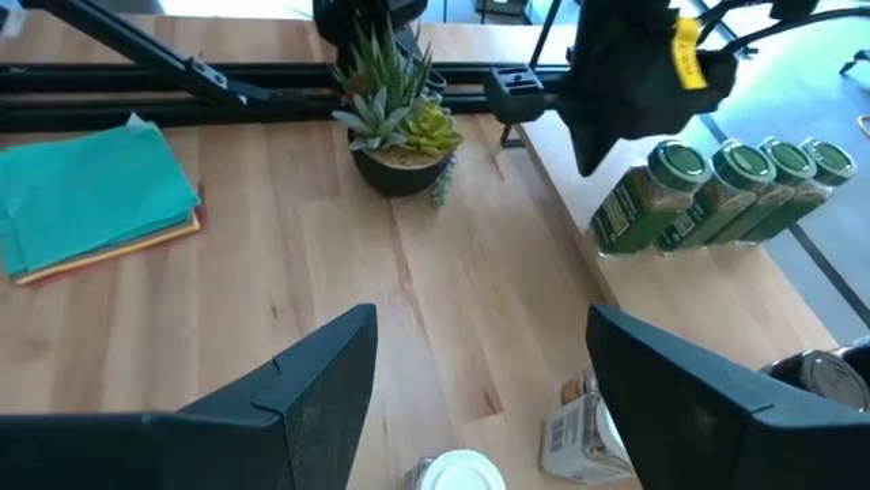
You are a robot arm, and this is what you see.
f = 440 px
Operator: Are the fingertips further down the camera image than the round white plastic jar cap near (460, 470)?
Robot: No.
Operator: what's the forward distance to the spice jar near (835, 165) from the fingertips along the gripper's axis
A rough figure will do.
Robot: 0.26 m.
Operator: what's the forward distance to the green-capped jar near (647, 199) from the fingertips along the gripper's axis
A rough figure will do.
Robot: 0.24 m.
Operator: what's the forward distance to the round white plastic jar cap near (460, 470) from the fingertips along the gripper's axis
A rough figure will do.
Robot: 0.07 m.
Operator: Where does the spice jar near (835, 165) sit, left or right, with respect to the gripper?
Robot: Right.
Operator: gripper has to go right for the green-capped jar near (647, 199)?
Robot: Yes.
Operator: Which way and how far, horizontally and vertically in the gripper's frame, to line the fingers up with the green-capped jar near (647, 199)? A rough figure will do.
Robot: Right 0.15 m, down 0.03 m.
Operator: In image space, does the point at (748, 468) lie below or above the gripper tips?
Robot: Below.
